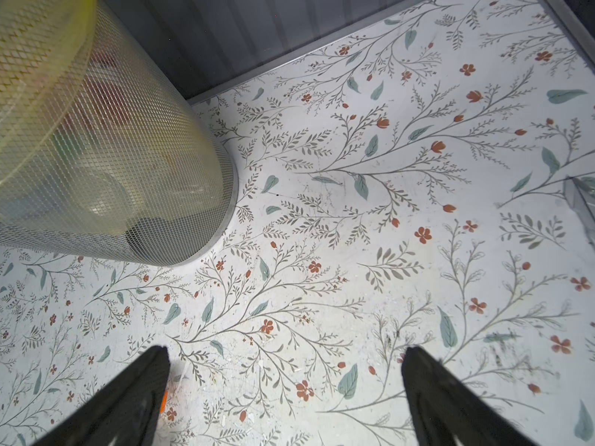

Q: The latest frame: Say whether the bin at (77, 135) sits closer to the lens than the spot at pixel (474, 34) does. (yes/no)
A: Yes
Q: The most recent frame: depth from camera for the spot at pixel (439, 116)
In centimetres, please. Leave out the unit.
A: 32.0
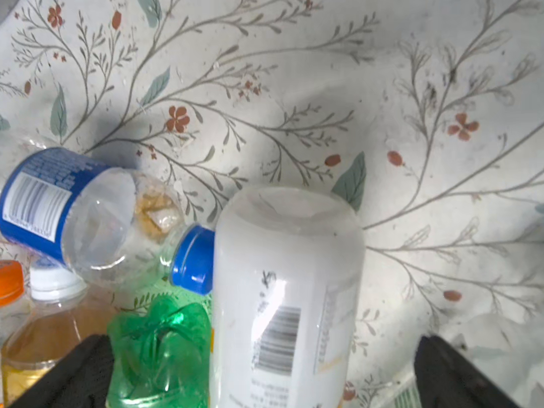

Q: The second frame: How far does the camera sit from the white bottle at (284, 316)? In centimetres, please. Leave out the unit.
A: 13.1
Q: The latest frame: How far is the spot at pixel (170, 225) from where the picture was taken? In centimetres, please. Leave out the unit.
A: 18.6
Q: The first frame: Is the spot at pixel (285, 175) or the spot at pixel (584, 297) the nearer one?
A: spot at pixel (584, 297)
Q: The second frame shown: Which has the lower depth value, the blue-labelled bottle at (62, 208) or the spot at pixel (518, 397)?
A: spot at pixel (518, 397)
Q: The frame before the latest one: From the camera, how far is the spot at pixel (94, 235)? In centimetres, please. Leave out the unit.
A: 23.7
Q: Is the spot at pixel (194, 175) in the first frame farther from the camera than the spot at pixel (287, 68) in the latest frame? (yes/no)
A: Yes
